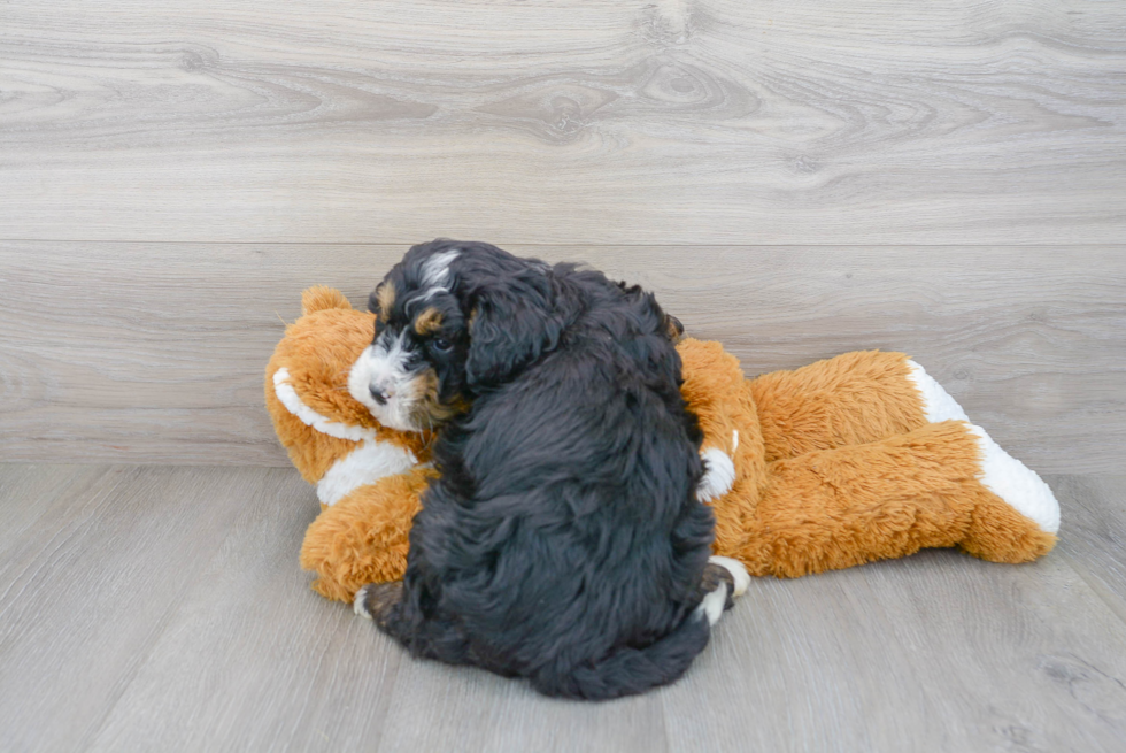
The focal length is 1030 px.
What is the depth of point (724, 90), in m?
0.750
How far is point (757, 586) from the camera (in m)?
0.687
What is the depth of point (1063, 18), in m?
0.746
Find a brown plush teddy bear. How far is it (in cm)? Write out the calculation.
Location: (760, 460)
Edges: (277, 431), (1047, 489)
Span in the image = √((1047 − 277)² + (489 − 431)²) = 772 px
Real span ≈ 52.0 cm
Depth = focal length × real span ÷ span in the image = 1030 × 52.0 ÷ 772 = 69.4 cm
